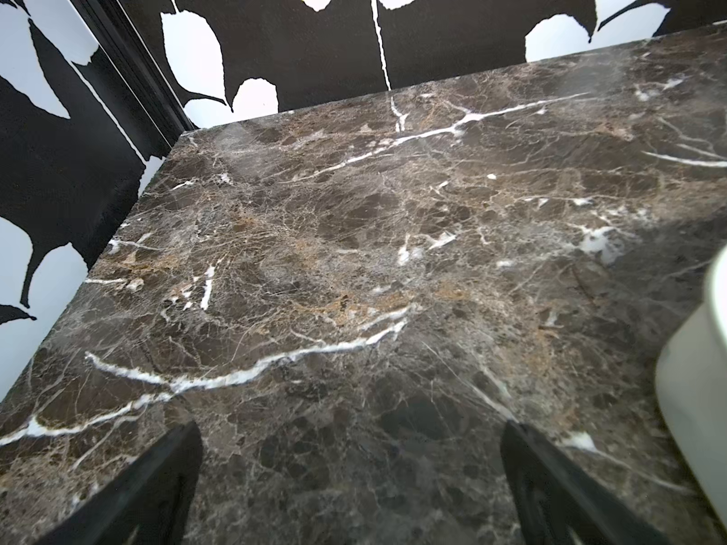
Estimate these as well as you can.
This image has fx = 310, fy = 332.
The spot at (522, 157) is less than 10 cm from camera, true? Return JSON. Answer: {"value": false}
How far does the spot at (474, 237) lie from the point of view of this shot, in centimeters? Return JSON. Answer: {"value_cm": 21.1}
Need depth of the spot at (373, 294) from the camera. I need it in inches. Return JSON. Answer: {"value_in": 7.8}
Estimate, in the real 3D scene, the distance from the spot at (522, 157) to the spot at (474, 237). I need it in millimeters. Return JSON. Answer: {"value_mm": 92}
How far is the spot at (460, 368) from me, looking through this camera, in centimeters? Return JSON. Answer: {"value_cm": 16.3}
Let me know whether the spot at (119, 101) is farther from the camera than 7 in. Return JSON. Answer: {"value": true}
